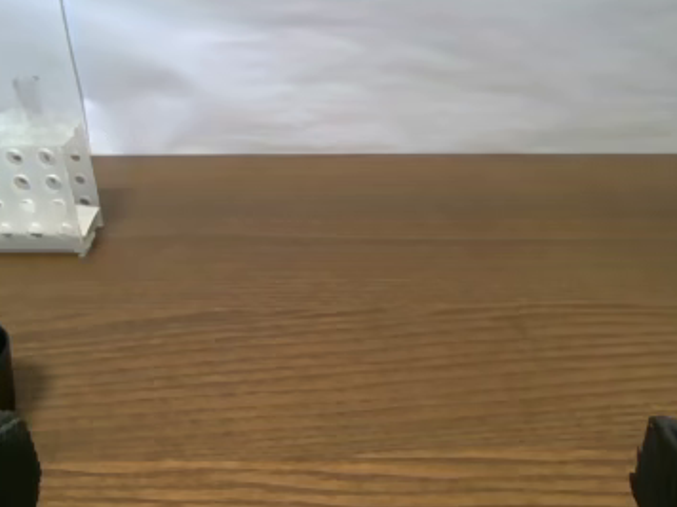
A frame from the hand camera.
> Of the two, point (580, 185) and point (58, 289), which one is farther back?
point (580, 185)
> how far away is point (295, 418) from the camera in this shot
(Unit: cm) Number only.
33.1
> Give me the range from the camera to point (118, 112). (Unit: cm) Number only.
59.9
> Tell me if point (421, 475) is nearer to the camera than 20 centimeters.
no
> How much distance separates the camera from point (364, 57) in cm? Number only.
58.8
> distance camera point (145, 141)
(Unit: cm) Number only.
61.5
